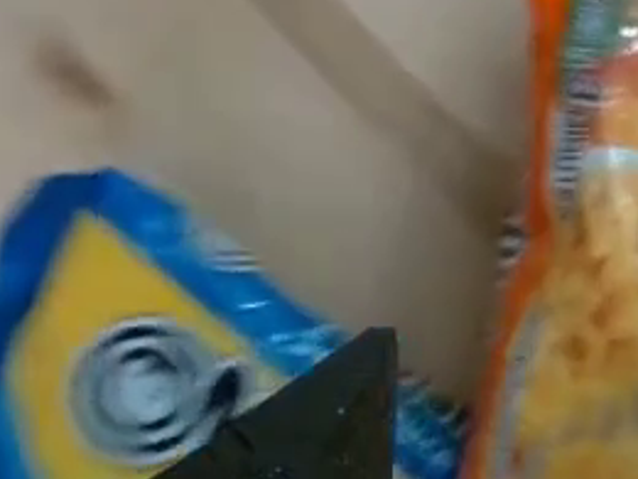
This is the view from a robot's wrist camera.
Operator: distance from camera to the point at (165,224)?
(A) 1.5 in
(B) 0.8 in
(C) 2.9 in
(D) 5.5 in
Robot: (D) 5.5 in
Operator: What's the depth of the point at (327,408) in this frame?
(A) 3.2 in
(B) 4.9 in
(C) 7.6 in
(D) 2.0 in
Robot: (A) 3.2 in
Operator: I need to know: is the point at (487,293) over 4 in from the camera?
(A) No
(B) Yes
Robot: (B) Yes
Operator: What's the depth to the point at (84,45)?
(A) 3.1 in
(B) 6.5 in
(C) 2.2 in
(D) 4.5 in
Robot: (B) 6.5 in
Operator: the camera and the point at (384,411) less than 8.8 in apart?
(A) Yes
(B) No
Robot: (A) Yes
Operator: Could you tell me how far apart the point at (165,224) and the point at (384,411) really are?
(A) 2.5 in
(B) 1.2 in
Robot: (A) 2.5 in
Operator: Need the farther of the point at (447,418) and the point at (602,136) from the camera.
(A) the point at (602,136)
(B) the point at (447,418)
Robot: (B) the point at (447,418)
